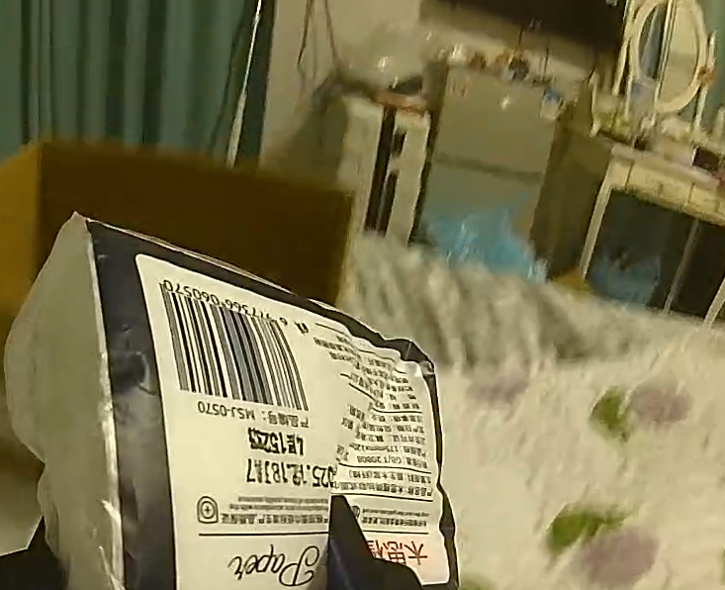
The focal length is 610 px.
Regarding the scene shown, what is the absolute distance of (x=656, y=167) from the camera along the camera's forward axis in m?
1.857

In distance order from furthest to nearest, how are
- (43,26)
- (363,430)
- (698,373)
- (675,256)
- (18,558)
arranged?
(675,256) → (43,26) → (698,373) → (363,430) → (18,558)

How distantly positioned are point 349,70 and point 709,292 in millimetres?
1611

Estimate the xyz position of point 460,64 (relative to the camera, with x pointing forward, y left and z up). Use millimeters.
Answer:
(1759, -327, 691)

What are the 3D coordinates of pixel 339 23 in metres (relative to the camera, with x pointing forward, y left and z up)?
(1.971, 0.033, 0.935)

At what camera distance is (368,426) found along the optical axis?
0.132m

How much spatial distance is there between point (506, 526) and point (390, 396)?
0.214 metres

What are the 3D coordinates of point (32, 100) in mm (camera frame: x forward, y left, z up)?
(1889, 1143, 736)

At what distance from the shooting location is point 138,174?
1.218ft

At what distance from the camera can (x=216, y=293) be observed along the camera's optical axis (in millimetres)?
114

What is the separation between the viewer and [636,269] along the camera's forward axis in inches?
81.93

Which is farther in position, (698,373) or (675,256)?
(675,256)

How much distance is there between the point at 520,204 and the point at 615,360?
1.564 m

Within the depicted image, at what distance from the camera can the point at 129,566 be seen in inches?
3.08

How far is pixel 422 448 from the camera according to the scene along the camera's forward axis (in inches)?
5.65

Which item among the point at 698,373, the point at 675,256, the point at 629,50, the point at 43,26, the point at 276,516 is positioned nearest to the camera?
the point at 276,516

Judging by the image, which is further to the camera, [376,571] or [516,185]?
[516,185]

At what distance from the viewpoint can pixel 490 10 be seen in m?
1.952

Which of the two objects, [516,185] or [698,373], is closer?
[698,373]

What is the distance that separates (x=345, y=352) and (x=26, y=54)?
2.211 m

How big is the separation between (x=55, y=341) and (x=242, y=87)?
83.07 inches

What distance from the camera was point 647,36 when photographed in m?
2.018

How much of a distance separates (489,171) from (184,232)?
5.214 feet
